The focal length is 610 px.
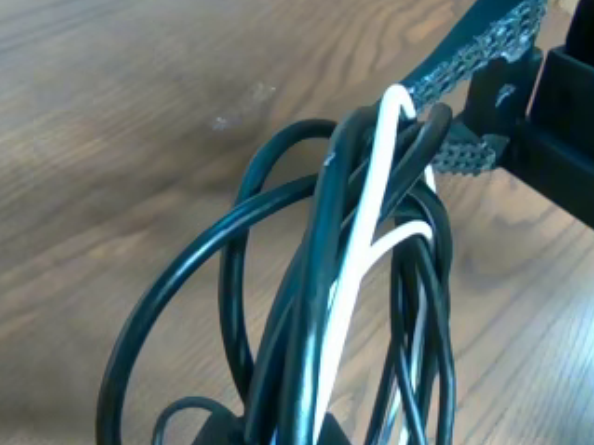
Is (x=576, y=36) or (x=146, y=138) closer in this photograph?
(x=576, y=36)

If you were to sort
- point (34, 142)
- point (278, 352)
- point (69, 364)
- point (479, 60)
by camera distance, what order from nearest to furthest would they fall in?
1. point (278, 352)
2. point (479, 60)
3. point (69, 364)
4. point (34, 142)

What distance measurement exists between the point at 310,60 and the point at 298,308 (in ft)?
1.752

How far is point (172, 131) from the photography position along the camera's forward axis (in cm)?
49.0

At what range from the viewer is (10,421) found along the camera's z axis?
0.336m

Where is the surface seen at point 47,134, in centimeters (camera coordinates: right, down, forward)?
(-18.7, -6.5, 44.8)

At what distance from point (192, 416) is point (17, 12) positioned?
0.368 meters

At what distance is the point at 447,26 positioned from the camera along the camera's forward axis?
705 mm

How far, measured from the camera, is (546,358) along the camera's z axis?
49.1cm

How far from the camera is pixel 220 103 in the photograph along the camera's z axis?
524 mm

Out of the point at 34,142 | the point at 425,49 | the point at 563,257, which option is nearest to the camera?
the point at 34,142

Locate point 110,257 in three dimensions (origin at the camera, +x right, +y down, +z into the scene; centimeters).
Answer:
(-12.8, 2.4, 41.1)

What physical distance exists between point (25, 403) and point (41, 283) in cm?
7.8

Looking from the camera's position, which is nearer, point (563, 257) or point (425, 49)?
point (563, 257)

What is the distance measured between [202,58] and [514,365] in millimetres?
372

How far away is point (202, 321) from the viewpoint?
0.409 m

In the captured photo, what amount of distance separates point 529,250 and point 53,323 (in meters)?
0.406

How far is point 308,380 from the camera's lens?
0.083 metres

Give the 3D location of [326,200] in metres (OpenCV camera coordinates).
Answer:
(0.005, -0.004, 0.099)

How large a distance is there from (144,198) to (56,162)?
0.068m

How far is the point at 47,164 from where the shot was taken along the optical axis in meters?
0.435

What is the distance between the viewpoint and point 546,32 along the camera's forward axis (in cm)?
76.9

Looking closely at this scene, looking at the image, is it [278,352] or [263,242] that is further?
[263,242]
